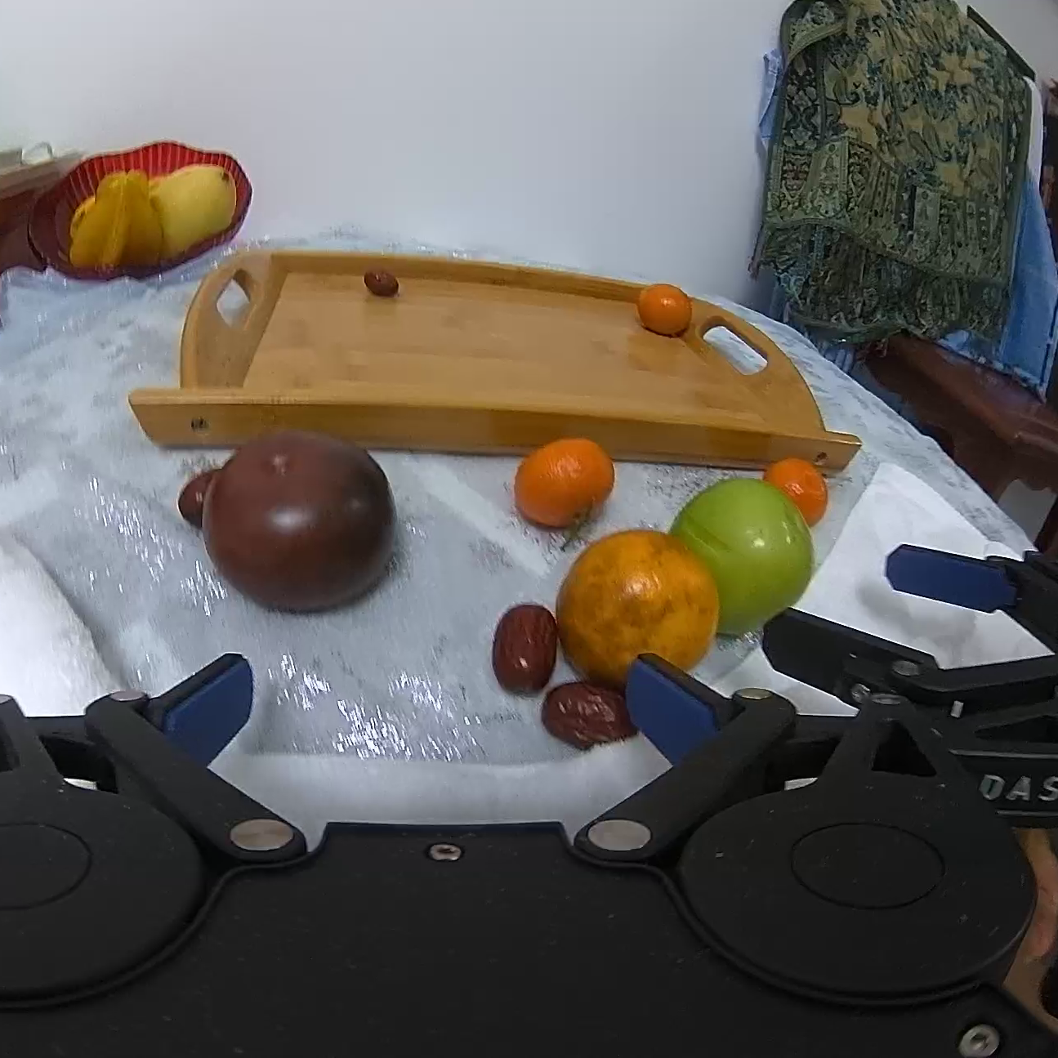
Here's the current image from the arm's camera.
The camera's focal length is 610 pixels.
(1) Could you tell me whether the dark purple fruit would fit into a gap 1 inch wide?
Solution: No.
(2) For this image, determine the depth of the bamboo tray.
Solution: Maybe 10.4 inches.
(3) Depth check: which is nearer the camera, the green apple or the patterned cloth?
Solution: The green apple is in front.
